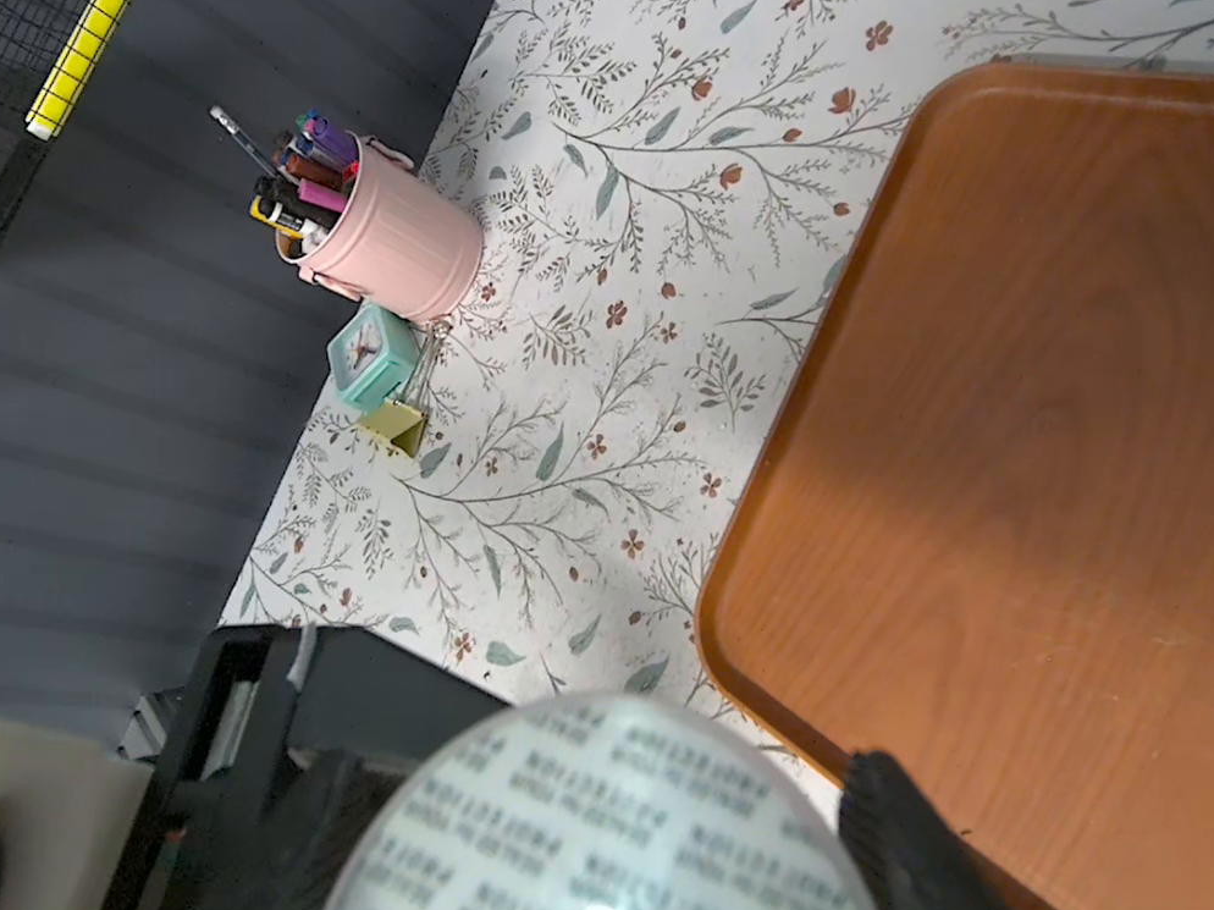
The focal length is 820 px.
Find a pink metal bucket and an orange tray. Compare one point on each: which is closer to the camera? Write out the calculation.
Pink metal bucket: at (397, 254), depth ≈ 57.0 cm
Orange tray: at (1064, 555), depth ≈ 31.3 cm
Comparison: 31.3 < 57.0
Closer to the camera: orange tray
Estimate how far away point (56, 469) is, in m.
0.62
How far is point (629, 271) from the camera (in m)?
0.52
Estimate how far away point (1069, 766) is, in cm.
29.2
